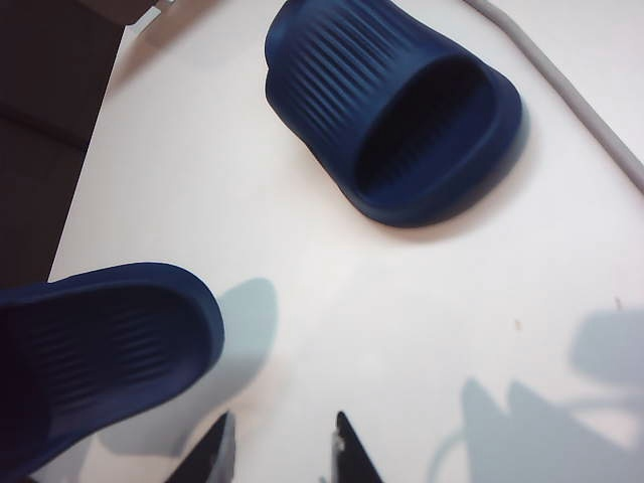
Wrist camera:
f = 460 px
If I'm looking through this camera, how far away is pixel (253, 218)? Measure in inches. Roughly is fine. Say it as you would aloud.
Sixteen inches

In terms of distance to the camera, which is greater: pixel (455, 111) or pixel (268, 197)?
Pixel (268, 197)

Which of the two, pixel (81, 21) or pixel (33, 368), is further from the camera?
Pixel (81, 21)

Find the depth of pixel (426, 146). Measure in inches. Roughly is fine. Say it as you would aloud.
Ten inches

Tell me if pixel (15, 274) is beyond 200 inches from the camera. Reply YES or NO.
NO

